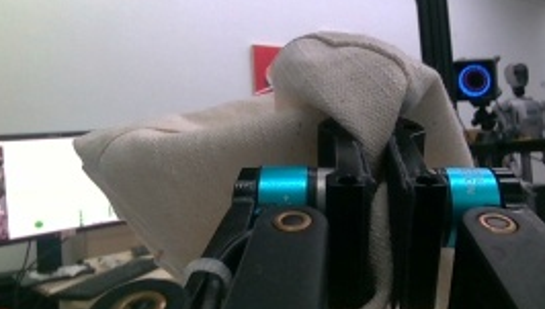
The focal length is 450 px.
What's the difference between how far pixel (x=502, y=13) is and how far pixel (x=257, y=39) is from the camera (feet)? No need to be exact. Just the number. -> 5
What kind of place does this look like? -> It looks like an indoor lab or workspace with pale walls and electronic equipment.
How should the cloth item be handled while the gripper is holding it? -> Keep a steady grip on the fabric and move it slowly so that it doesn't slip or snag.
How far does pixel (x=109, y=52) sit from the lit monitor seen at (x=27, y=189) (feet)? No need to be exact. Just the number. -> 6
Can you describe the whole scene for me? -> A black gripper with bright blue parts is pinching a piece of beige fabric between its jaws. Behind it are a screen on the left, a pale wall with a small red item, and some equipment on the right, including a device with a glowing blue ring.
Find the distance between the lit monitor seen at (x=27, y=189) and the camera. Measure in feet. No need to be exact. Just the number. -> 5
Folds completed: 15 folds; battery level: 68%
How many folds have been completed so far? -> 15 folds have been completed so far.
